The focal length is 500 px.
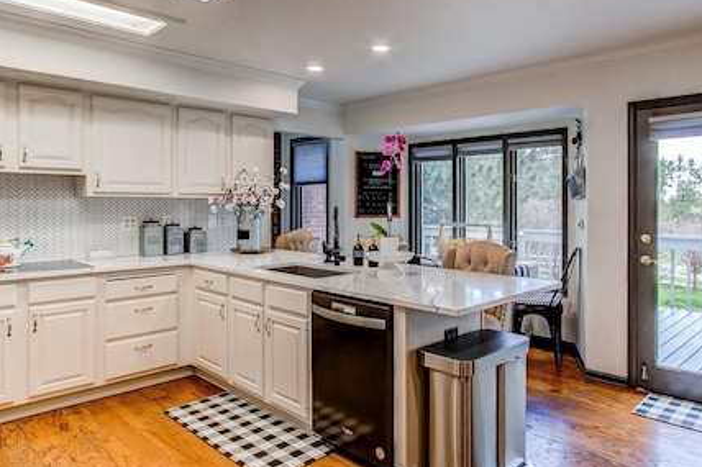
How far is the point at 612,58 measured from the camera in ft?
11.1

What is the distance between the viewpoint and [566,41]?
3217mm

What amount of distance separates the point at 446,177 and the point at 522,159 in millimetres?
1024

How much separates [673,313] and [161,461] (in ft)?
11.1

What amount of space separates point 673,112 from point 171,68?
3.74 meters

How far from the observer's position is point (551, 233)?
187 inches

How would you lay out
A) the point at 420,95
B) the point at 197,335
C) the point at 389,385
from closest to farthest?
the point at 389,385
the point at 197,335
the point at 420,95

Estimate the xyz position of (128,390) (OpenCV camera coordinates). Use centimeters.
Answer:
(-159, 113, 400)

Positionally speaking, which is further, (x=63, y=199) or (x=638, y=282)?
(x=63, y=199)

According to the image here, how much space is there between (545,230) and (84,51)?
163 inches

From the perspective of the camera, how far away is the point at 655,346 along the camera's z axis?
11.0 feet

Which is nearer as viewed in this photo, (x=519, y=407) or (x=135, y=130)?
(x=519, y=407)

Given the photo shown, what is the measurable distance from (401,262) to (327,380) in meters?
0.89

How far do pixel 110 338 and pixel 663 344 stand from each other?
3918 millimetres

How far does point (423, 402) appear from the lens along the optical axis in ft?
7.94

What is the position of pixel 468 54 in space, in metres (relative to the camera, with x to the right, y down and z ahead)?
(0.90, -1.37, 3.64)

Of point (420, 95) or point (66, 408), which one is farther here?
point (420, 95)

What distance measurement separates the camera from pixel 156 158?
14.1 feet

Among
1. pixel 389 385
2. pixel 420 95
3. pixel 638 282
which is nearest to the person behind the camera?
pixel 389 385

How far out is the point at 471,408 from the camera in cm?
219

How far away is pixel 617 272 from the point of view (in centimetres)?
353

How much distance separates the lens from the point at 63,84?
375cm

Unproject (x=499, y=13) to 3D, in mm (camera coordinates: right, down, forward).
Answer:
(886, -1311, 2778)
